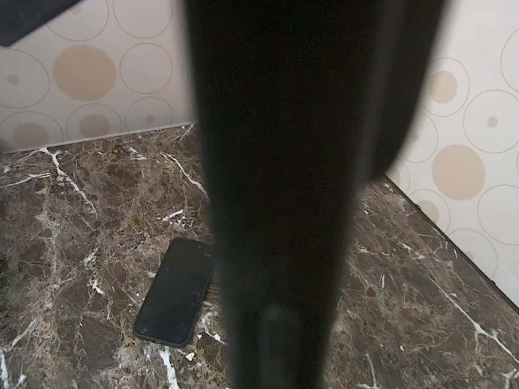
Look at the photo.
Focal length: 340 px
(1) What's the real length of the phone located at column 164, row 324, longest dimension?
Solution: 14.6 centimeters
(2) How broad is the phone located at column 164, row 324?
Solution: 7.4 centimeters
